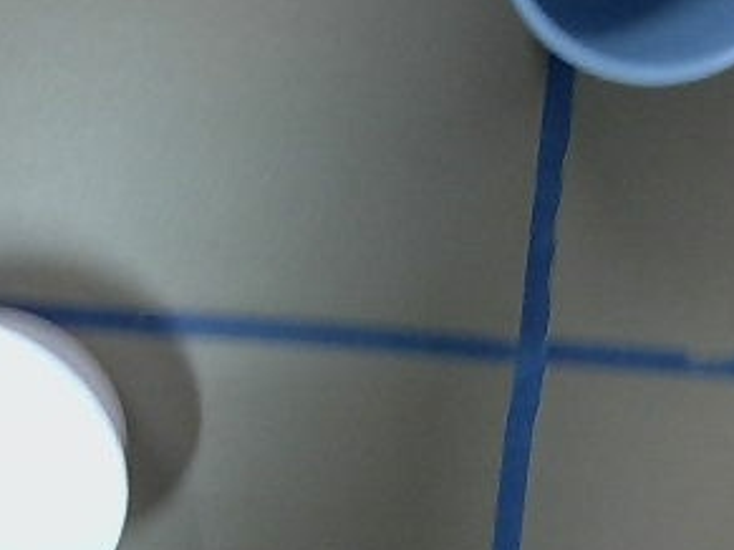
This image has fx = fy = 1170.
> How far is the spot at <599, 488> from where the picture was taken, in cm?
Depth: 46.6cm.
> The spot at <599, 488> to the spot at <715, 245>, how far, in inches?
Somewhere around 4.2in.
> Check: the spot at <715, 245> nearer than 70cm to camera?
Yes
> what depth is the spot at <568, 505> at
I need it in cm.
I'd estimate 46.9cm.
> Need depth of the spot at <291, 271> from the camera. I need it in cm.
It's roughly 44.5cm from the lens.
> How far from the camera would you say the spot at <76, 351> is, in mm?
458mm, roughly.
